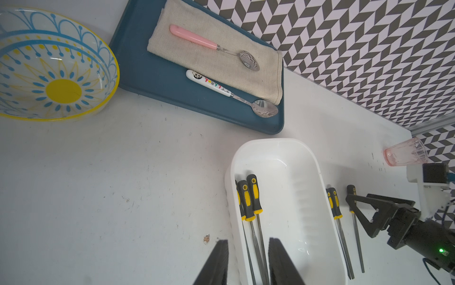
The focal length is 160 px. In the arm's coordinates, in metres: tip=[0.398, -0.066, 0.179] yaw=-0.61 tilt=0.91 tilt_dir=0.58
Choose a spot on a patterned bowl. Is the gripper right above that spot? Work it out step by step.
Patterned bowl: pixel (59, 65)
Going straight down, the gripper lands at: (189, 224)
Error right in the image ~ -0.195 m
Error up in the image ~ 0.194 m
Image right, in the arm's axes = (cos(yaw), sin(yaw)) = (cos(-0.61), sin(-0.61)) = (0.820, -0.573)
Image up, in the arm's axes = (-sin(yaw), cos(yaw)) = (0.573, 0.820)
Move = error right * image right + error up * image up = -0.195 * (0.820, -0.573) + 0.194 * (0.573, 0.820) = (-0.049, 0.271) m
New position = tip + move = (0.398, -0.066) + (-0.049, 0.271) = (0.349, 0.205) m
Length of the move = sqrt((-0.049)**2 + 0.271**2) = 0.275 m
Lined up (within 0.02 m)? 0.275 >= 0.02, so no
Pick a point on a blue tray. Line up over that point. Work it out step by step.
Blue tray: pixel (154, 77)
Going straight down, the gripper lands at: (189, 224)
Error right in the image ~ -0.082 m
Error up in the image ~ 0.222 m
Image right, in the arm's axes = (cos(yaw), sin(yaw)) = (cos(-0.61), sin(-0.61)) = (0.820, -0.573)
Image up, in the arm's axes = (-sin(yaw), cos(yaw)) = (0.573, 0.820)
Move = error right * image right + error up * image up = -0.082 * (0.820, -0.573) + 0.222 * (0.573, 0.820) = (0.060, 0.229) m
New position = tip + move = (0.398, -0.066) + (0.060, 0.229) = (0.458, 0.163) m
Length of the move = sqrt(0.060**2 + 0.229**2) = 0.237 m
Lined up before moving (within 0.02 m)? 0.237 >= 0.02, so no
